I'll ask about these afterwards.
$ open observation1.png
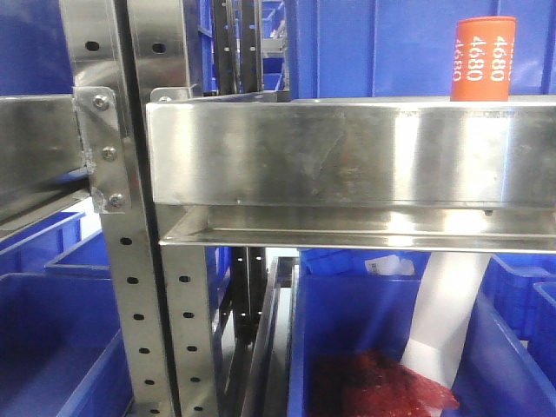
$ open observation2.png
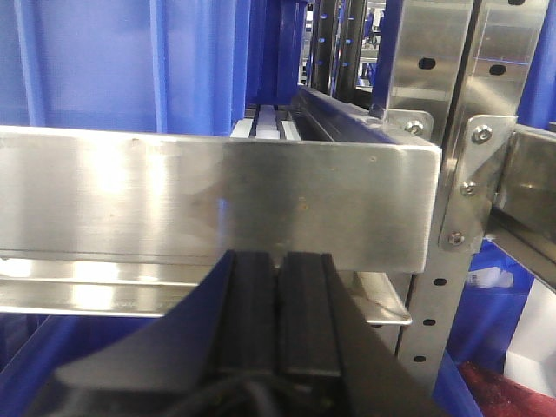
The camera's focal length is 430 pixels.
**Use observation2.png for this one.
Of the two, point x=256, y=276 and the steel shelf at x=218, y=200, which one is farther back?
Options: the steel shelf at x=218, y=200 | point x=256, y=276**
the steel shelf at x=218, y=200

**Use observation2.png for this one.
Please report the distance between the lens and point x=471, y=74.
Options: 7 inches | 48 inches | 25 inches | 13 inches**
13 inches

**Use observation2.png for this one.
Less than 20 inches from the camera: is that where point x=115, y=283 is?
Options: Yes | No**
Yes

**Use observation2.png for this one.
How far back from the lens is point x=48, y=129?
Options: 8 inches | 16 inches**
8 inches

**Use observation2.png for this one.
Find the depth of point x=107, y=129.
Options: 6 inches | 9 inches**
9 inches

